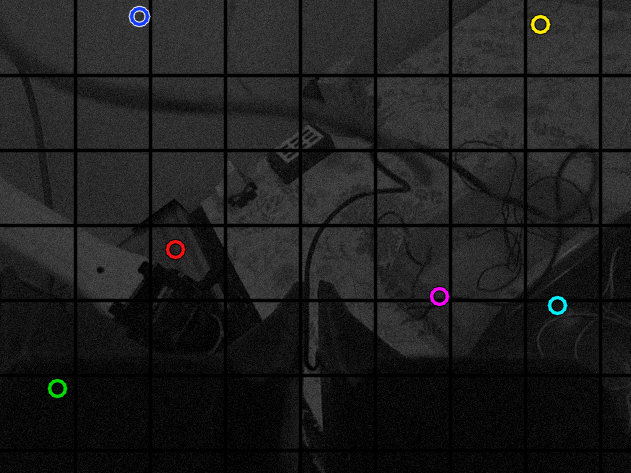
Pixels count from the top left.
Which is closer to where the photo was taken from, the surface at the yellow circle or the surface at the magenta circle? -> the surface at the magenta circle
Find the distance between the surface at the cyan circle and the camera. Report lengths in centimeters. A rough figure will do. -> about 35 cm
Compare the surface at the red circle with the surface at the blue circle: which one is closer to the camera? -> the surface at the blue circle
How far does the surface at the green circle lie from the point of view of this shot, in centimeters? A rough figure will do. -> about 3 cm
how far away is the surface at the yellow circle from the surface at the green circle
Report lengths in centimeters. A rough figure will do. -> about 82 cm
